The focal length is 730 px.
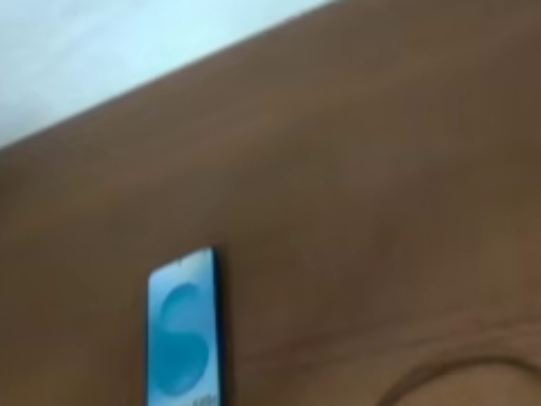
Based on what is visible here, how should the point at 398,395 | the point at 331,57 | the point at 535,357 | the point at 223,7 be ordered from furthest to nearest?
the point at 223,7, the point at 331,57, the point at 398,395, the point at 535,357

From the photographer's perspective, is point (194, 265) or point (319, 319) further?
point (194, 265)

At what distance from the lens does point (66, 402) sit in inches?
27.10

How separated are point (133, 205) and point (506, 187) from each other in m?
0.39

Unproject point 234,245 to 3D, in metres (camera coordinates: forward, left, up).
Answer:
(0.669, 0.029, -0.038)

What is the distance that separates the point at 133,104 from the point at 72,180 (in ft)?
0.35

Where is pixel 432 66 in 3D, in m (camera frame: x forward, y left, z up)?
(0.641, -0.146, 0.123)

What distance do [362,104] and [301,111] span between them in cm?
6.6

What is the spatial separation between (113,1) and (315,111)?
24.4cm

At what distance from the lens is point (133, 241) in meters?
0.75

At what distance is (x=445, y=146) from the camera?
23.21 inches

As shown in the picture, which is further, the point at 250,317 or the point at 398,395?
the point at 250,317

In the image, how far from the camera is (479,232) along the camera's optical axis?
1.753 ft

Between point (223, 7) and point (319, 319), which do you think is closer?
point (319, 319)

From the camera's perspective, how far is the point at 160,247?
0.72 meters

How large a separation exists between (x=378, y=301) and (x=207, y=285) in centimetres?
16.5

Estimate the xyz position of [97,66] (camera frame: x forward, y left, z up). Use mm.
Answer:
(853, 186, 152)

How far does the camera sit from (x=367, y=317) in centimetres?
55.4

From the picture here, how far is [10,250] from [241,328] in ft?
1.15

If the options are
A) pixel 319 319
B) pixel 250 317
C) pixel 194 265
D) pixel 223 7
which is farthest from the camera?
pixel 223 7

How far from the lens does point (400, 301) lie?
54.4cm

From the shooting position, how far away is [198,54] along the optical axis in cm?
83.5

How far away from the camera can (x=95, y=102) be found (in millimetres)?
903
